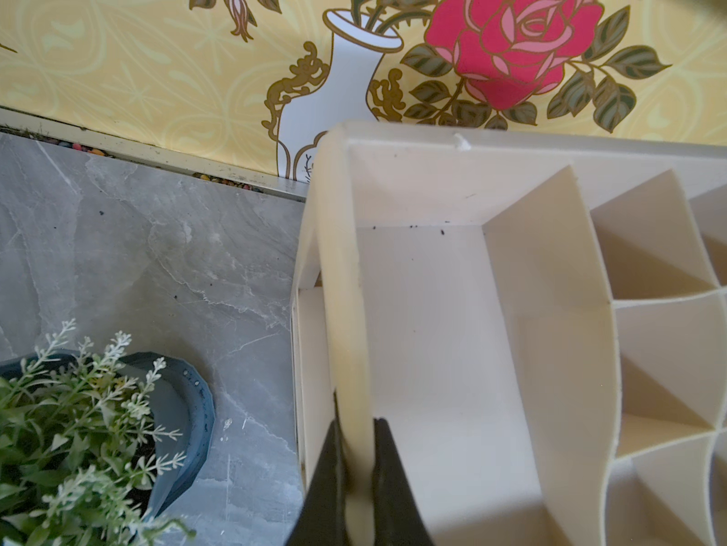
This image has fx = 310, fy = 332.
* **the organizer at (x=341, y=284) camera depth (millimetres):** 89
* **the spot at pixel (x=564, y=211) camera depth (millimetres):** 141
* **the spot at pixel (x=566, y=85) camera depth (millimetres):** 265
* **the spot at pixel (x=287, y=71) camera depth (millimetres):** 272
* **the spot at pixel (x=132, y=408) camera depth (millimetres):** 164
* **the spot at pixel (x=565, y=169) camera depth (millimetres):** 133
